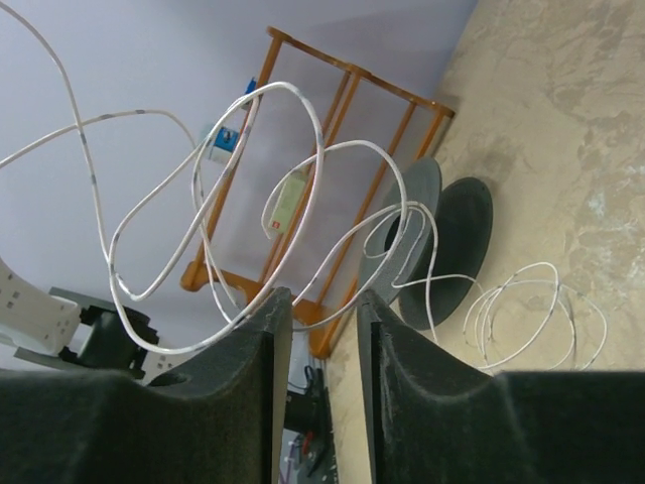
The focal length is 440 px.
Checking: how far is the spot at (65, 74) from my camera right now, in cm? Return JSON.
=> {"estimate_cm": 73.8}
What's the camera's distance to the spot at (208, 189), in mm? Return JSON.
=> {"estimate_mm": 891}
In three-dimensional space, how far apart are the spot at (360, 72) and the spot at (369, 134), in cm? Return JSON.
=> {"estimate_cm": 19.8}
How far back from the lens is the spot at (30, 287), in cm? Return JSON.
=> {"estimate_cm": 43.6}
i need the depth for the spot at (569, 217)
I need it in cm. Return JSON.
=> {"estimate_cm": 35.1}
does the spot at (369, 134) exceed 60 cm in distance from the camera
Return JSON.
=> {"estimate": true}
